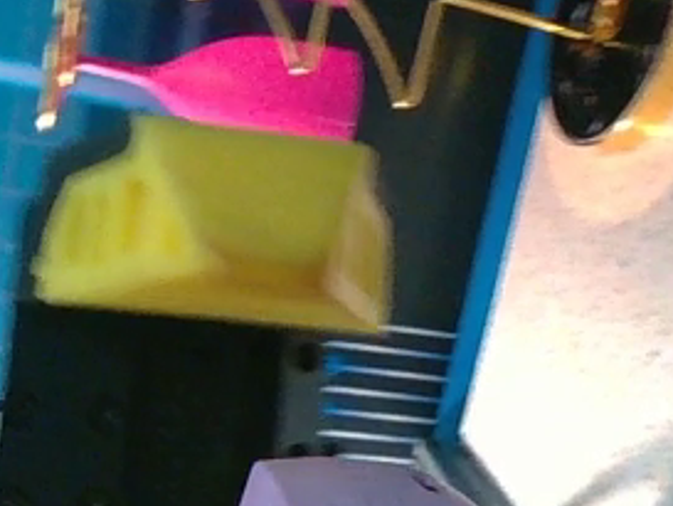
[INFO] range to the spot at (146, 58): 66 centimetres
[INFO] range to the spot at (242, 60): 57 centimetres
[INFO] range to the spot at (48, 312): 17 centimetres
[INFO] range to the spot at (3, 178): 67 centimetres
[INFO] range to the spot at (260, 433): 18 centimetres
[INFO] range to the spot at (477, 95): 72 centimetres
[INFO] the spot at (568, 361) range from camera: 56 centimetres
